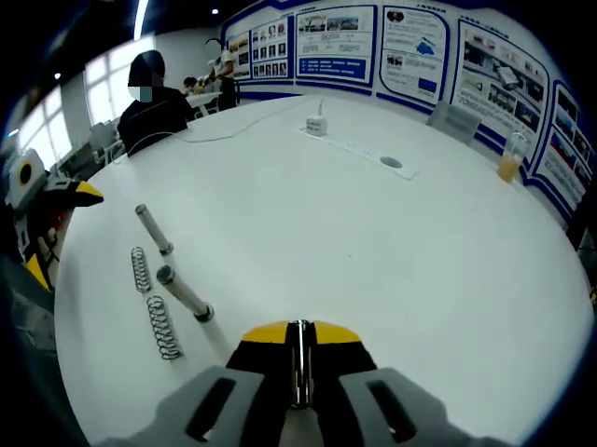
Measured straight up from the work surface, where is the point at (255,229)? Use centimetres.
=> About 0.0 centimeters
